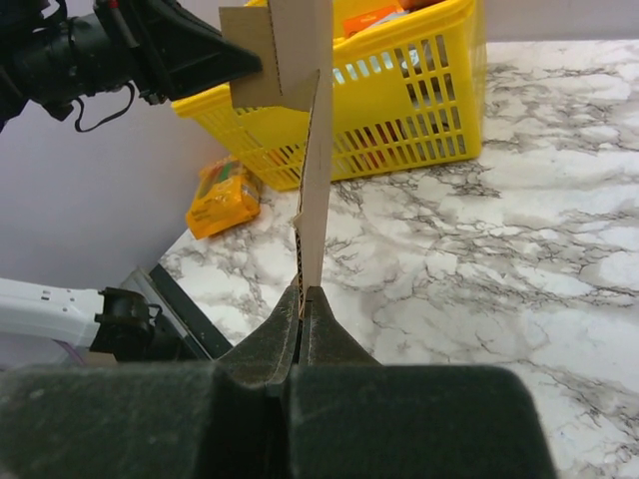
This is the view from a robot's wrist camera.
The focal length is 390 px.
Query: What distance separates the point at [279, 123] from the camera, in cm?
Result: 58.0 centimeters.
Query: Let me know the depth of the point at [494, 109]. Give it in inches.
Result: 24.0 inches.
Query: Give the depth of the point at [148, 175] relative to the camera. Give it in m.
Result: 0.784 meters.
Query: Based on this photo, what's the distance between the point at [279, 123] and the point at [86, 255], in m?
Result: 0.485 meters.
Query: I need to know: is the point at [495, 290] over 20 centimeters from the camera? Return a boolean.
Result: True
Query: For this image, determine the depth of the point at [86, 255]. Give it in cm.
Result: 76.4 centimeters.
